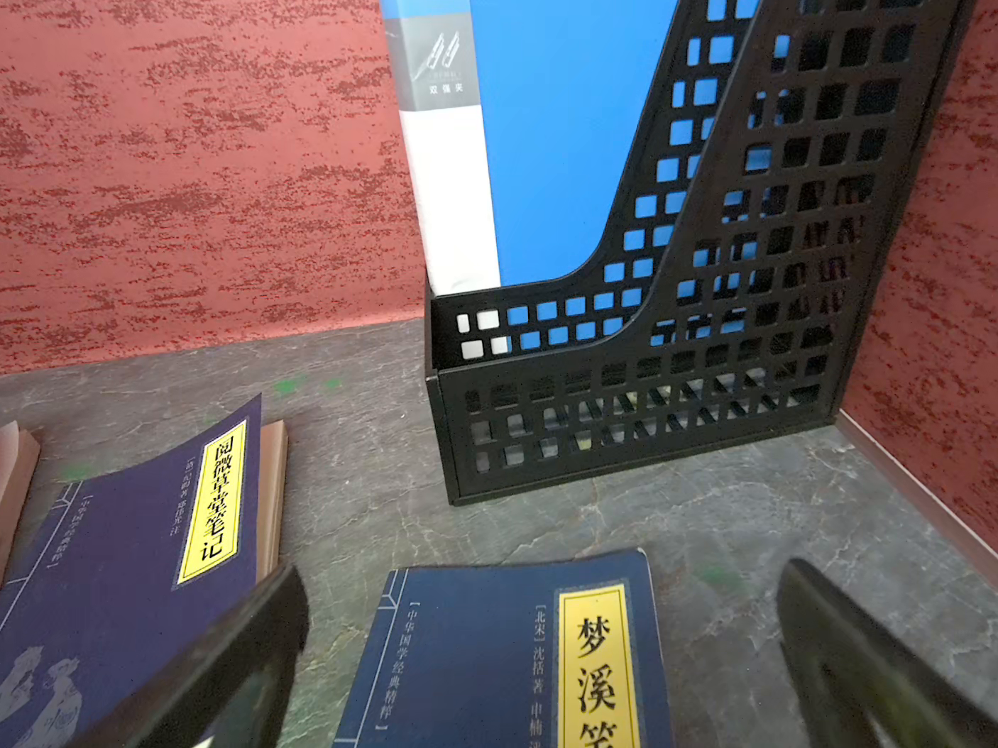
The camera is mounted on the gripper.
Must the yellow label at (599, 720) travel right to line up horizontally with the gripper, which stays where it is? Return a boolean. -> False
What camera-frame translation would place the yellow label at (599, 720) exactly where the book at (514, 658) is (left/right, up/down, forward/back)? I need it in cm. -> Left: 3.3 cm; up: 0.5 cm; forward: 2.6 cm
